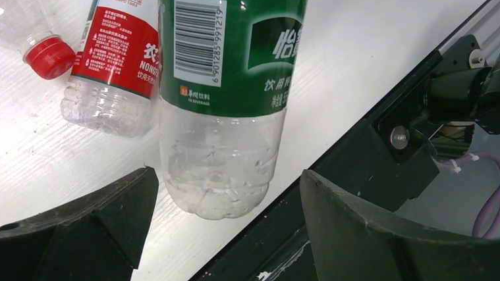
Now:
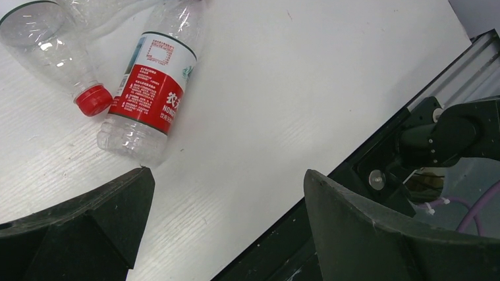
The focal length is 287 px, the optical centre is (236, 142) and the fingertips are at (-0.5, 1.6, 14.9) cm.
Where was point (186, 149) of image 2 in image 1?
[176, 112]
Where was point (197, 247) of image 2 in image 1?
[197, 222]
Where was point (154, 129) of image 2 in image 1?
[131, 94]
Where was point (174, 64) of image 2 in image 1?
[150, 4]
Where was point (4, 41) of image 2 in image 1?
out of view
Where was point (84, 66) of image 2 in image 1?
[35, 13]
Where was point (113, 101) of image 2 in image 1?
[76, 58]
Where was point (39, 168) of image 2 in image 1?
out of view
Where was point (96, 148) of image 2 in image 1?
[64, 119]
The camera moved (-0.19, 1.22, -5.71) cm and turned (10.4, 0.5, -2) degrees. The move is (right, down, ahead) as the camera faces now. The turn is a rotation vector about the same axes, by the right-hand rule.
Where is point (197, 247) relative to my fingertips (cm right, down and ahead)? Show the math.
Same point in image 1: (197, 222)
Lens distortion: small
With the camera's turn undone = (197, 222) rotated by (-10.4, -0.5, 2) degrees = (188, 280)
Parallax in y = 280 − 247 = 33 px
Pixels from centre = 280 − 142 = 138 px
Depth = (focal length × move down − pixels from centre × move ahead) ÷ parallax = (287 × 1.22 − 138 × (-5.71)) ÷ 33 = (350.14 − (-787.98)) ÷ 33 = 1138.12 ÷ 33 = 34.5 cm
Right of the camera = (x − centre x) × depth ÷ focal length = (197 − 236) × 34.5 ÷ 287 = -4.7 cm
Down from the camera = (y − centre y) × depth ÷ focal length = (247 − 142) × 34.5 ÷ 287 = 12.6 cm
From the fingertips = (right, down, depth) − fingertips = (-4.7, 12.6, 34.5) − (-0.5, 1.6, 14.9) = (-4.2, 11.0, 19.6) cm
Between the fingers? no
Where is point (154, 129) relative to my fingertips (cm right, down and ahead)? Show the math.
Same point in image 1: (131, 94)
Lens distortion: small
With the camera's turn undone = (131, 94) rotated by (-10.4, -0.5, 2) degrees = (131, 143)
Parallax in x = 131 − 154 = -23 px
Pixels from centre = 131 − 236 = -105 px
Depth = (focal length × move right − pixels from centre × move ahead) ÷ parallax = (287 × (-0.19) − (-105) × (-5.71)) ÷ (-23) = (-54.53 − 599.55) ÷ (-23) = -654.08 ÷ (-23) = 28.4 cm
Right of the camera = (x − centre x) × depth ÷ focal length = (154 − 236) × 28.4 ÷ 287 = -8.1 cm
Down from the camera = (y − centre y) × depth ÷ focal length = (129 − 142) × 28.4 ÷ 287 = -1.3 cm
From the fingertips = (right, down, depth) − fingertips = (-8.1, -1.3, 28.4) − (-0.5, 1.6, 14.9) = (-7.6, -2.9, 13.5) cm
Between the fingers? no
